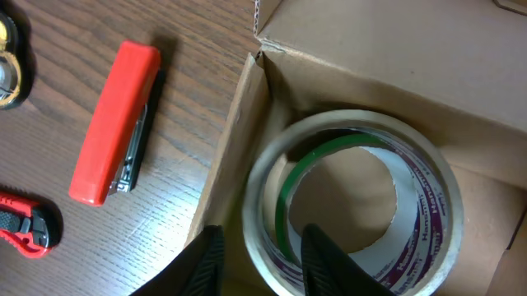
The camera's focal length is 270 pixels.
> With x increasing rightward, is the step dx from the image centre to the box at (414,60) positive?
Yes
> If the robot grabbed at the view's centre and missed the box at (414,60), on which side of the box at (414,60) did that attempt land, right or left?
Left
